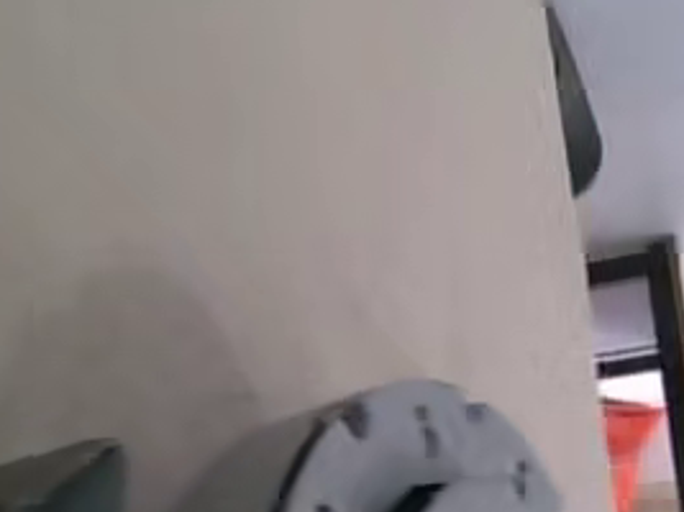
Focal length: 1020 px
is the spot at pixel (265, 244) nearer to camera compared to the spot at pixel (503, 497)
Return a boolean.
=> false
Please tell me the depth of the spot at pixel (167, 321) as seen from the camera. Tell me briefly.
=> It's about 6.9 in away.
Give me the range from the camera to the spot at pixel (321, 308). Tell me briefly.
=> Roughly 9.3 in.
depth from camera for the spot at pixel (357, 446)
Tell me briefly.
=> Roughly 5.8 in from the viewpoint.
Would you say the spot at pixel (62, 405) is behind the spot at pixel (470, 474), depth-wise, from the camera's view? Return a boolean.
=> false
how far is it the spot at pixel (503, 497) to the spot at pixel (265, 244)
Tell me briefly.
=> They're about 3.1 in apart.
